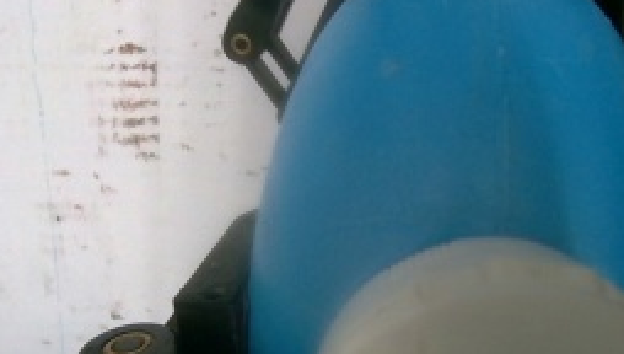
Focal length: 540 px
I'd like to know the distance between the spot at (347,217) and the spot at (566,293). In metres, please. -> roughly 0.033 metres
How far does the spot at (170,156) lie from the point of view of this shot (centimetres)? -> roughly 36.7 centimetres
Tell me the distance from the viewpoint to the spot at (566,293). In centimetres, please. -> roughly 5.7 centimetres
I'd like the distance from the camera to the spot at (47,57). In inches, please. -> roughly 14.4 inches
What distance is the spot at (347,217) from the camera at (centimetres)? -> roughly 8.0 centimetres
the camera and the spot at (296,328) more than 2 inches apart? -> yep
